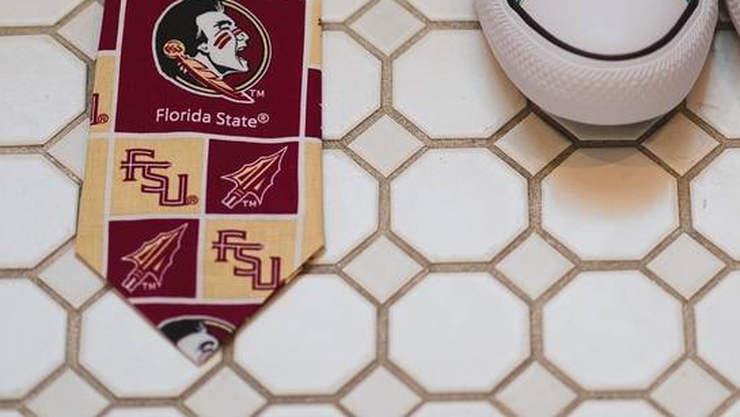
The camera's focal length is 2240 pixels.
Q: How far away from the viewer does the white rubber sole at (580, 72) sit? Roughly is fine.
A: Maybe 0.88 meters.
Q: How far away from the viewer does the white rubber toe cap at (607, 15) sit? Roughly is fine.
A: Maybe 0.89 meters.
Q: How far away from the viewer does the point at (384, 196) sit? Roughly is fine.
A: Maybe 0.92 meters.
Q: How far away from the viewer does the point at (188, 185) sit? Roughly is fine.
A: Maybe 0.91 meters.
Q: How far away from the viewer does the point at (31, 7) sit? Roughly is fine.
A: Maybe 0.95 meters.
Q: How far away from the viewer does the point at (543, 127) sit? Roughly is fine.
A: Maybe 0.94 meters.
